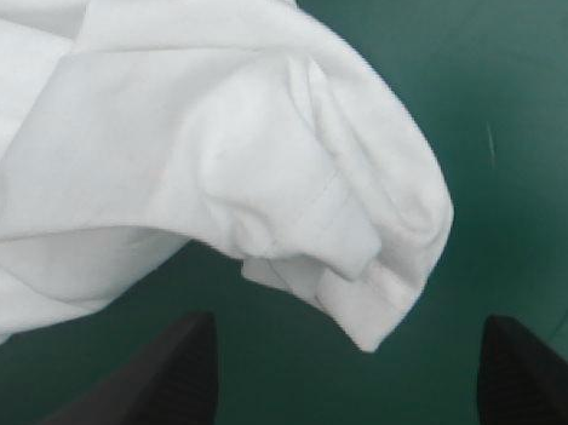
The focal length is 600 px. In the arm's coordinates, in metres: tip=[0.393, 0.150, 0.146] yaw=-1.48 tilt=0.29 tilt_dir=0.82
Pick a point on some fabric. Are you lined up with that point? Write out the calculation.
Fabric: at (153, 101)
Where the gripper would land: (381, 283)
Offset right in the picture ~ -0.054 m
Offset up in the picture ~ 0.051 m
Picture right, in the arm's axes = (cos(yaw), sin(yaw)) = (cos(-1.48), sin(-1.48)) = (0.091, -0.996)
Picture up, in the arm's axes = (-sin(yaw), cos(yaw)) = (0.996, 0.091)
Move = offset right * picture right + offset up * picture up = -0.054 * (0.091, -0.996) + 0.051 * (0.996, 0.091) = (0.046, 0.058) m
New position = tip + move = (0.393, 0.150) + (0.046, 0.058) = (0.439, 0.208) m
Length of the move = sqrt(0.046**2 + 0.058**2) = 0.074 m
Lined up (within 0.02 m)? 0.074 >= 0.02, so no
